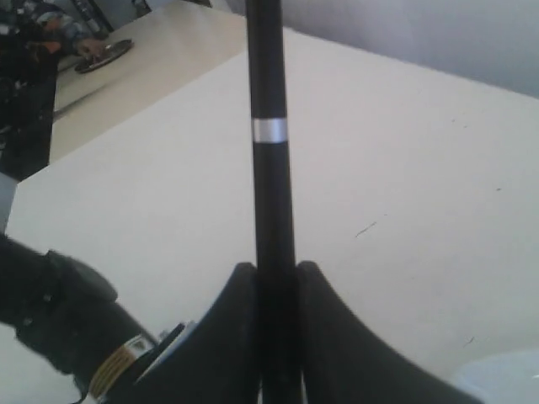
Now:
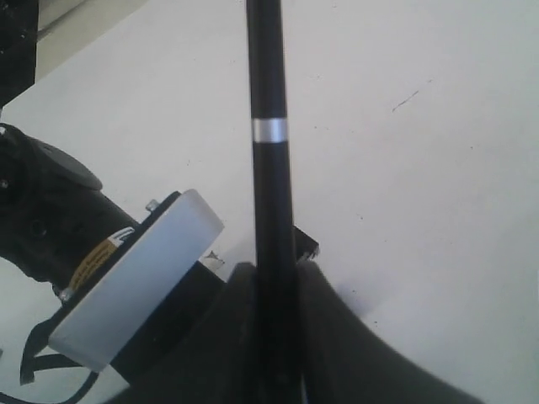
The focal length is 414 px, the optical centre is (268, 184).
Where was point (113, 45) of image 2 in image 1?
[125, 138]
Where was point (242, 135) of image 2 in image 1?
[232, 242]
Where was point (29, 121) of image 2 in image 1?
[42, 204]
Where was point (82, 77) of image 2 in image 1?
[94, 166]
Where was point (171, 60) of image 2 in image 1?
[176, 161]
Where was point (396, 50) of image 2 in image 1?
[360, 183]
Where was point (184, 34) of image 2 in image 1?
[189, 139]
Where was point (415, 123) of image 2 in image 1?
[371, 250]
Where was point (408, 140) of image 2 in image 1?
[364, 265]
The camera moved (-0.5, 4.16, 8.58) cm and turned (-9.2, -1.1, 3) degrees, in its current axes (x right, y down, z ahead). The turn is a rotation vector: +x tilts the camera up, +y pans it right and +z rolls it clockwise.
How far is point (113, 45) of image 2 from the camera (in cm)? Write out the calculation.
In image 1: (125, 138)
Lens distortion: small
Without the rotation = (125, 138) rotated by (9.2, 1.1, -3) degrees = (126, 77)
Disparity in y = 77 − 45 = 32 px
Pixels from centre = 77 − 184 = -107 px
Depth = (focal length × move down − pixels from centre × move ahead) / disparity = (414 × 4.16 − (-107) × 8.58) / 32 = (1722.24 − (-918.06)) / 32 = 2640.3 / 32 = 82.5 cm
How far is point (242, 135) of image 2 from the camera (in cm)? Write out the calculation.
In image 1: (232, 242)
Lens distortion: small
Without the rotation = (232, 242) rotated by (9.2, 1.1, -3) degrees = (242, 177)
Disparity in y = 177 − 135 = 42 px
Pixels from centre = 177 − 184 = -7 px
Depth = (focal length × move down − pixels from centre × move ahead) / disparity = (414 × 4.16 − (-7) × 8.58) / 42 = (1722.24 − (-60.06)) / 42 = 1782.3 / 42 = 42.4 cm
